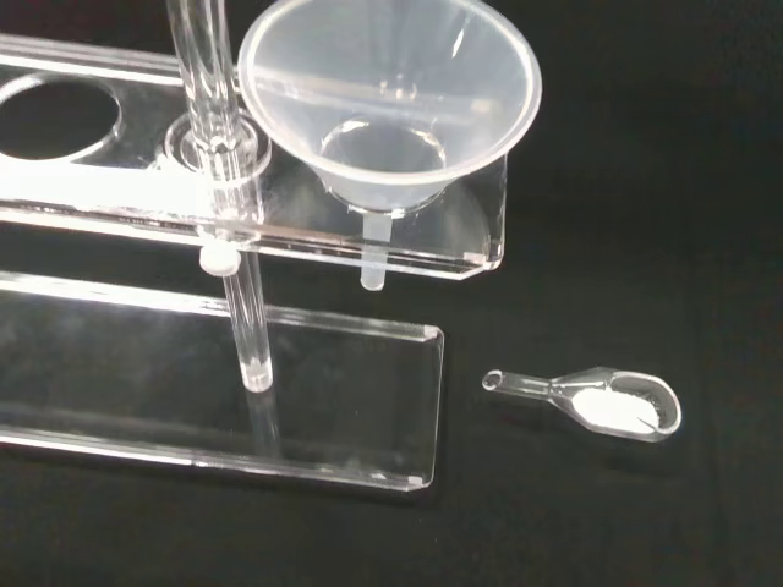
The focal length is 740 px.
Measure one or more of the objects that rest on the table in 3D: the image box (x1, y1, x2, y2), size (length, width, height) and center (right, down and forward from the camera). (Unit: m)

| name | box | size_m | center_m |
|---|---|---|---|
| glass weighing scoop | [482, 367, 681, 443] | [0.105, 0.032, 0.017] | [0.104, 0.058, 0.410] |

